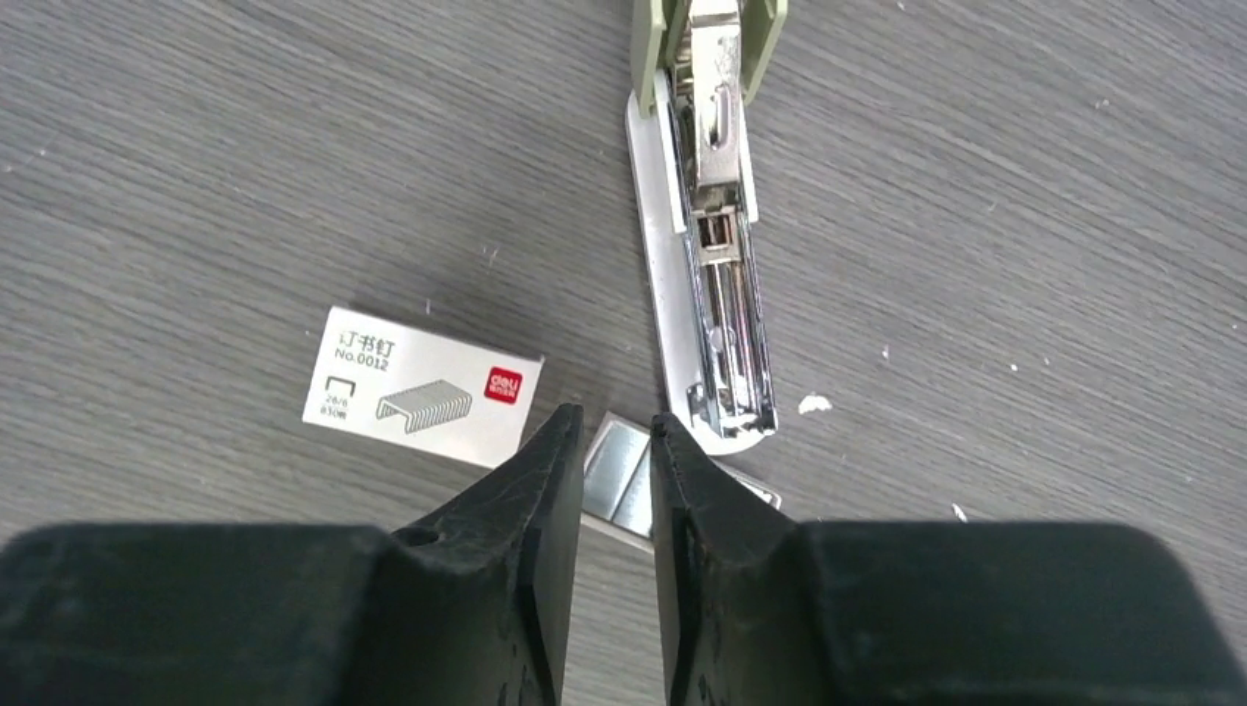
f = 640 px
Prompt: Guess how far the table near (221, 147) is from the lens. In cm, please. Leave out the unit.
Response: 16.5

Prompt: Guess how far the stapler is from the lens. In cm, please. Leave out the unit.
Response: 16.1

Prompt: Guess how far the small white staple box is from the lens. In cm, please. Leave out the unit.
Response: 16.2

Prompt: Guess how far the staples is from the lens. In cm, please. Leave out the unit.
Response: 18.1

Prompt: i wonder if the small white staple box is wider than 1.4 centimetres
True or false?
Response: true

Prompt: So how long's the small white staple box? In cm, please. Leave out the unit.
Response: 5.4

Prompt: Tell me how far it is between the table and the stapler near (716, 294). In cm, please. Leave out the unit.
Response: 13.5

